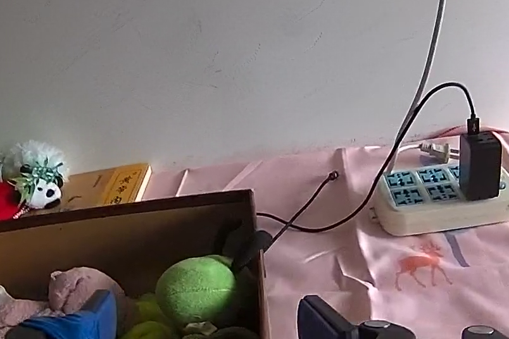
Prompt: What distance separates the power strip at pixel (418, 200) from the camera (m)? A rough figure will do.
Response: That's 0.47 m.

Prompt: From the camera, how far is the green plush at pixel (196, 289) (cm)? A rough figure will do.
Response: Depth: 30 cm.

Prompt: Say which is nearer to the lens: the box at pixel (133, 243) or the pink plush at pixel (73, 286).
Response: The pink plush, it seems.

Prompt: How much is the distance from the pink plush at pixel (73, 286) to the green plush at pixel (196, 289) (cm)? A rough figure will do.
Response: Roughly 10 cm in a straight line.

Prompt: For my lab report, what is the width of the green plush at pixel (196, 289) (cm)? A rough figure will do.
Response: Best guess: 5 cm.

